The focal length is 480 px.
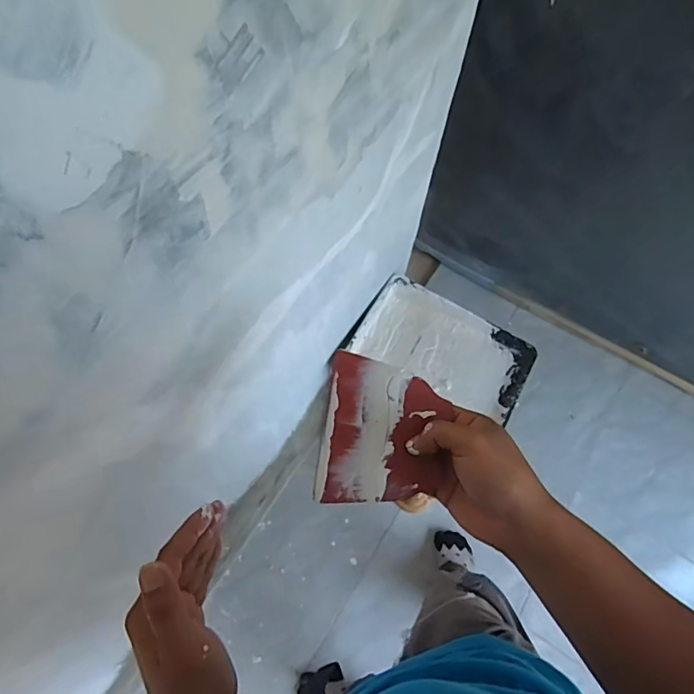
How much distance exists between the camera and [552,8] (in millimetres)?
735

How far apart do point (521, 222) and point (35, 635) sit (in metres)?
1.23

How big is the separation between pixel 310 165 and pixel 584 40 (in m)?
0.56

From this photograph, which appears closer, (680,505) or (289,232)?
(289,232)

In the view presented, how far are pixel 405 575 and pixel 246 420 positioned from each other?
0.77 metres

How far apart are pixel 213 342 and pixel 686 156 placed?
855 millimetres

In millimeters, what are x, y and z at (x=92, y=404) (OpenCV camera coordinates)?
(-200, 45, 380)

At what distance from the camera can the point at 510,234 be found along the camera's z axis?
4.275ft

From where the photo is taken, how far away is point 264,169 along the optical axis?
407 mm

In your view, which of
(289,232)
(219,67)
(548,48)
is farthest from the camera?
(548,48)

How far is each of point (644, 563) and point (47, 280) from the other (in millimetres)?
1560

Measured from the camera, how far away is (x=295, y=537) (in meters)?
1.31

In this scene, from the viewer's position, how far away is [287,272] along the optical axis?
0.56m

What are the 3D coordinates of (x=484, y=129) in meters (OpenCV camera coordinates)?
(0.293, -0.464, 1.034)

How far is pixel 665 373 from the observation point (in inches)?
56.18

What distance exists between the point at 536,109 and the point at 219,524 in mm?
910

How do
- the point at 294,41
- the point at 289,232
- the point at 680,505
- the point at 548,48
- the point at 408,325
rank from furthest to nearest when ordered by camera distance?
the point at 680,505, the point at 408,325, the point at 548,48, the point at 289,232, the point at 294,41

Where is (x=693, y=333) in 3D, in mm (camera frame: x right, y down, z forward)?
(897, -36, 1255)

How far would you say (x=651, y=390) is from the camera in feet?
4.74

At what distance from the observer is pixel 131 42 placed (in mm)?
246

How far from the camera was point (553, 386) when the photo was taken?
4.871ft

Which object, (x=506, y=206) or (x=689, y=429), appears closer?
(x=506, y=206)
